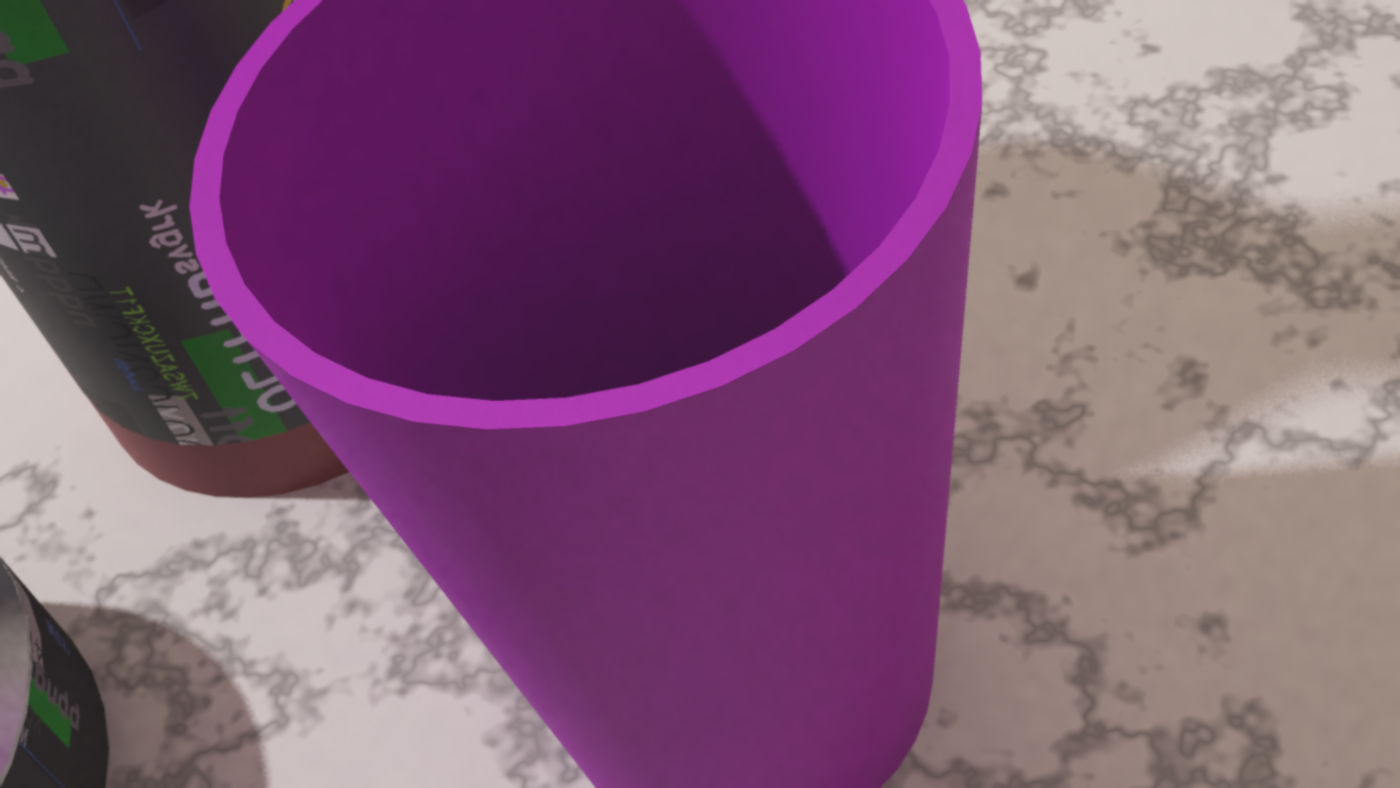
How far away from the viewer does the cup at (614, 258) sit? In inches, please. Roughly is fine. Leave out the unit.
Answer: 9
In three-dimensional space, how far apart are pixel (90, 329) and the cup at (614, 258)? In inches, please. Roughly is fine. Leave out the unit.
Answer: 3
Depth comparison between pixel (886, 257) and pixel (90, 329): which is farther?
Answer: pixel (90, 329)
How far away from the viewer does pixel (932, 701) sit? In inches, please. Roughly is fine. Leave out the unit.
Answer: 10
How far off is pixel (61, 750) from whoever took this picture? In inches, please. Roughly is fine. Leave out the unit.
Answer: 10
Pixel (328, 469) or pixel (562, 41), which one's closer?
Answer: pixel (562, 41)
Is pixel (1278, 143) less than 6 inches away from where the picture was taken?
Answer: no
